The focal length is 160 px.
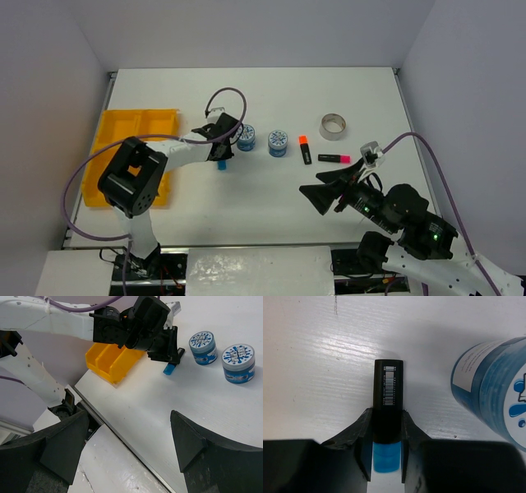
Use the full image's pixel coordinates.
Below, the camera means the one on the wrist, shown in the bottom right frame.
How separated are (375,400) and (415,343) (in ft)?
0.20

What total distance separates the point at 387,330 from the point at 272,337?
100 mm

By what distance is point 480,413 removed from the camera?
0.10 meters

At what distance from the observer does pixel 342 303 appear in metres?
0.13

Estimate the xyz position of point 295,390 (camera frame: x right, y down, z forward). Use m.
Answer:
(-0.092, -0.005, 0.149)

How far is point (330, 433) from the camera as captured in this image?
160 mm

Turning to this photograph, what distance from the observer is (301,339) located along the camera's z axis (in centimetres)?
13.8

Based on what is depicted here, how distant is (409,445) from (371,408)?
83 mm

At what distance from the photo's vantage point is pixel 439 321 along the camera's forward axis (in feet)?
0.44

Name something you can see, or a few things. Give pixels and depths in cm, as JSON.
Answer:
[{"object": "patterned roll", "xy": [493, 394], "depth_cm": 8.6}]

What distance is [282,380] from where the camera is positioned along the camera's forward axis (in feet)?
0.48

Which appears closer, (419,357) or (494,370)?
(494,370)

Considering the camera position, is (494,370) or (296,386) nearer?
(494,370)

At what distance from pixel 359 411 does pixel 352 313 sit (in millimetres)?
86

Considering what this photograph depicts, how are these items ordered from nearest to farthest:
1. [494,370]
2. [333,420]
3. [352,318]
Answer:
[494,370] < [352,318] < [333,420]

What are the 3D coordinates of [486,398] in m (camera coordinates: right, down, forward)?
(0.052, 0.001, 0.092)

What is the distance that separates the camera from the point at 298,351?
0.461 ft

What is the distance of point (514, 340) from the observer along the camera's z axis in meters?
0.10
